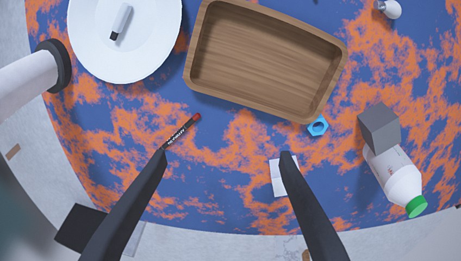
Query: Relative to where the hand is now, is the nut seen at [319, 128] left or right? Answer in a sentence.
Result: To bring the tool in line with the nut seen at [319, 128], nudge it right.
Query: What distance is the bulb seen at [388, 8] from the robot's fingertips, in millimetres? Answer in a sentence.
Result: The gap between the jaw tips and the bulb seen at [388, 8] is about 241 mm.
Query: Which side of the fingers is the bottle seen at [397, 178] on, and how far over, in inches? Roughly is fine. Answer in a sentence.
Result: The TCP must translate sideways to align with the bottle seen at [397, 178], by 8 in to the right.
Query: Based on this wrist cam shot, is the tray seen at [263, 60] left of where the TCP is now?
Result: no
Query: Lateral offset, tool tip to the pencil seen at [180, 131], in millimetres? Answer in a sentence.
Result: In the left-right direction, the pencil seen at [180, 131] is displaced from the claw by 65 mm to the left.
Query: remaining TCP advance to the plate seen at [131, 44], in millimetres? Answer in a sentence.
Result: The forward distance from the fingertips along the approach axis to the plate seen at [131, 44] is 125 mm.
